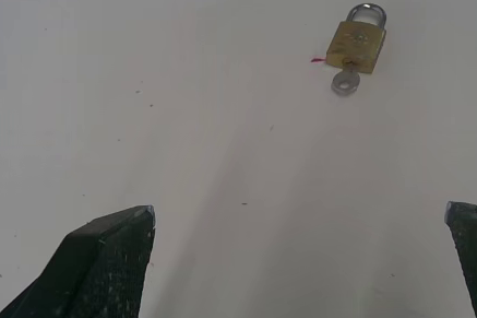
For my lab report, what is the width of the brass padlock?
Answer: 2.4 centimetres
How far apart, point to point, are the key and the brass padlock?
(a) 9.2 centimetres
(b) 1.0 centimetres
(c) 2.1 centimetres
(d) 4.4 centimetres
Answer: (c) 2.1 centimetres
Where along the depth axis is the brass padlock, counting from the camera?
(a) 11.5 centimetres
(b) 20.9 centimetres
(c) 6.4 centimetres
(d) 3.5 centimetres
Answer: (b) 20.9 centimetres
